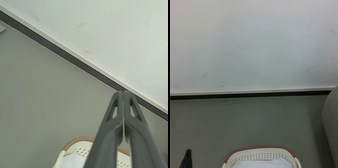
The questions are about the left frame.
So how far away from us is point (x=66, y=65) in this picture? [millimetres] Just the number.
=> 812
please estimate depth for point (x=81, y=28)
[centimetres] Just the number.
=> 70.8
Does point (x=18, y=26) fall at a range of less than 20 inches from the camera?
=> No
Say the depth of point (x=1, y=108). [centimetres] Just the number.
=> 56.5
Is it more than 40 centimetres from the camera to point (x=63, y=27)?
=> Yes
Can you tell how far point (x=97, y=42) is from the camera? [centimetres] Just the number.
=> 72.3
